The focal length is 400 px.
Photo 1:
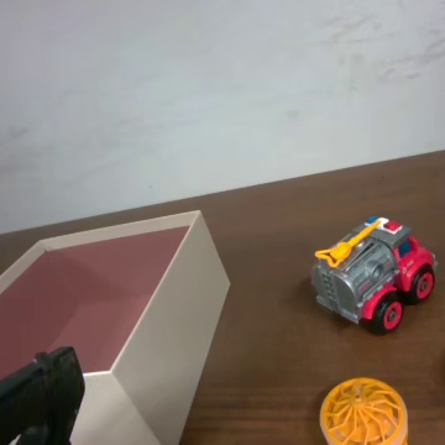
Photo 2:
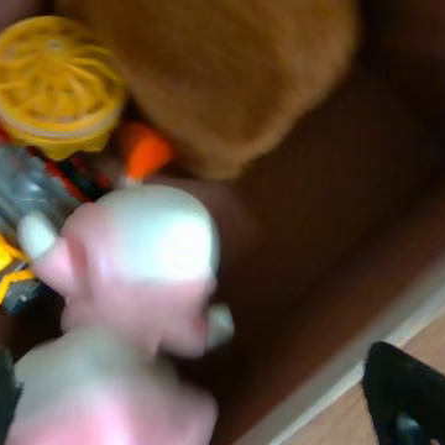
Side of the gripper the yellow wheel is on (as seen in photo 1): right
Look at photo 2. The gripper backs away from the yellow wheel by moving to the right.
